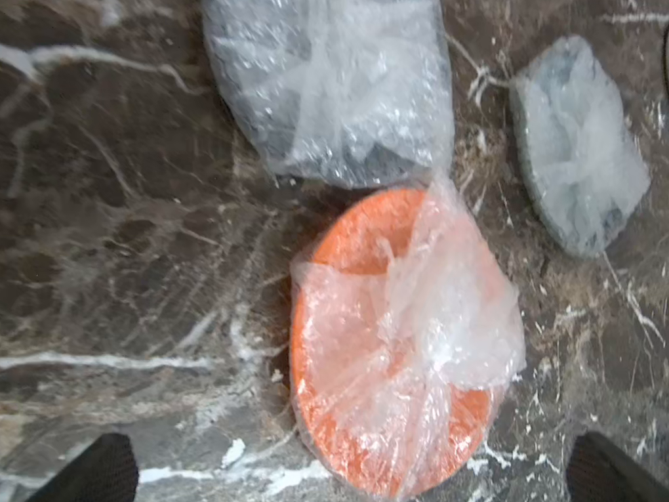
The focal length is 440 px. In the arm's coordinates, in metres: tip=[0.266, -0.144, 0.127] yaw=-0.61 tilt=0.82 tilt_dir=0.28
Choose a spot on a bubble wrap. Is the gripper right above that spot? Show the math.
Bubble wrap: at (411, 334)
Going straight down, the gripper lands at: (195, 363)
Gap right in the picture ≈ 0.092 m
Gap up in the picture ≈ 0.010 m
Picture right, in the arm's axes = (cos(yaw), sin(yaw)) = (cos(-0.61), sin(-0.61)) = (0.820, -0.573)
Picture up, in the arm's axes = (-sin(yaw), cos(yaw)) = (0.573, 0.820)
Move = gap right × picture right + gap up × picture up = 0.092 × (0.820, -0.573) + 0.010 × (0.573, 0.820) = (0.081, -0.045) m
Target = tip + move = (0.266, -0.144) + (0.081, -0.045) = (0.347, -0.189) m
Distance to move = √(0.081² + (-0.045)²) = 0.093 m
Lined up (within 0.02 m)? 0.093 ≥ 0.02, so no
